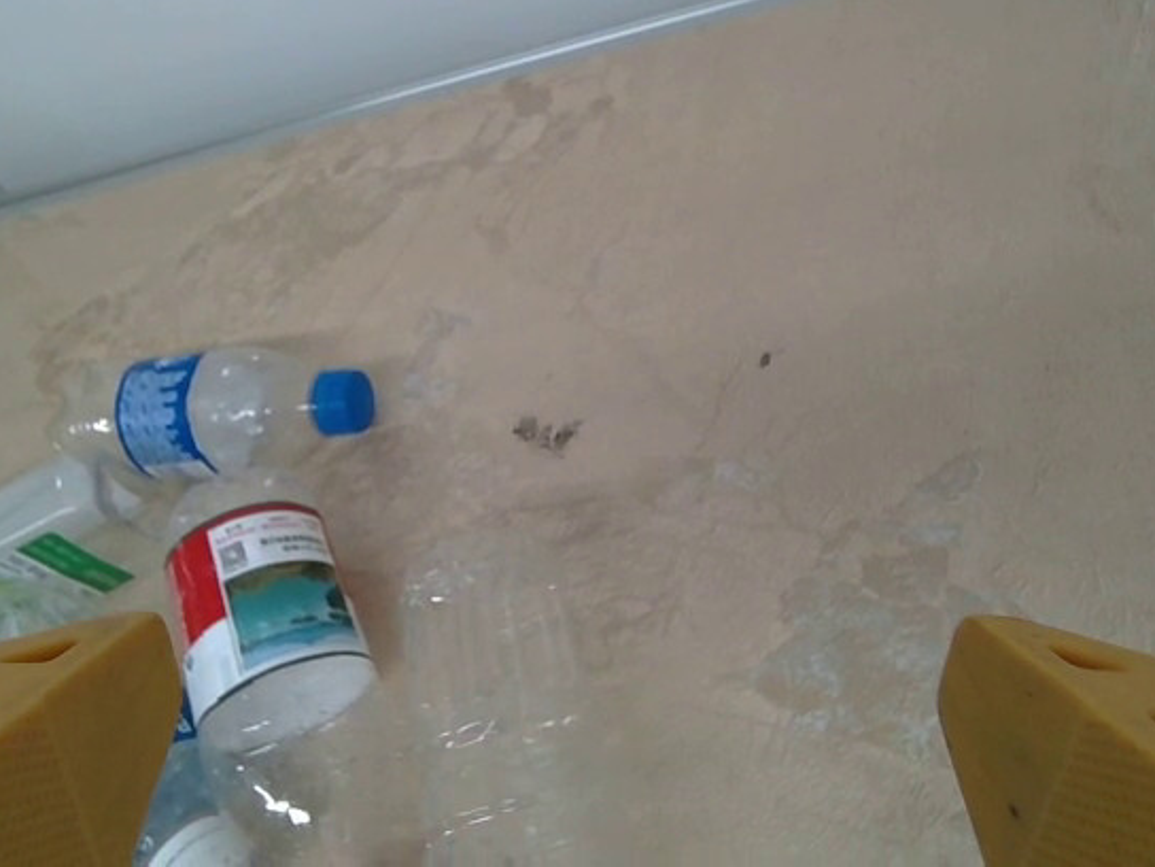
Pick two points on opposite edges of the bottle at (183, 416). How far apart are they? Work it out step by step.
Real size ≈ 15.6 cm
Edges: (51, 433), (371, 393)
Size in pixels = √((371 − 51)² + (433 − 393)²) = 322 px
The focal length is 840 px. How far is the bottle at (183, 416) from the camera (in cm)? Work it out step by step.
Distance = focal length × real size / size in pixels = 840 × 15.6 / 322 = 40.7 cm
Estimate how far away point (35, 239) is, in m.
0.606
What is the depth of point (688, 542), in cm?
32.1
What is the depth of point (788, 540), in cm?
31.0
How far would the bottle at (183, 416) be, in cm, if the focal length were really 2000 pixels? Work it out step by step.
Distance = focal length × real size / size in pixels = 2000 × 15.6 / 322 = 96.9 cm
